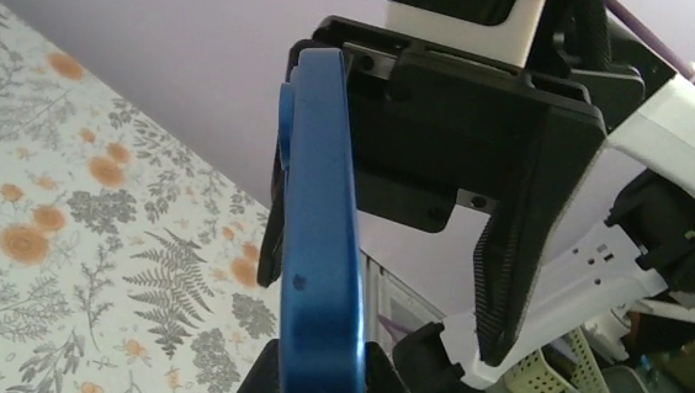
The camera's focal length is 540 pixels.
### Find the distance between the surface at [212, 230] and the camera. (in m) Answer in JSON.
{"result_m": 0.641}

### Camera distance of the surface at [563, 72] in m? Answer in JSON.
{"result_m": 0.252}

### What's the distance to the surface at [247, 10] from the camera position in m? Answer in JSON.
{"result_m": 0.684}

### Is the surface at [646, 112] or is the surface at [672, 248] the farther one from the camera? Answer in JSON.
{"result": "surface at [672, 248]"}

### the camera and the surface at [126, 64] less than 0.35 meters apart? Answer in JSON.
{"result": false}

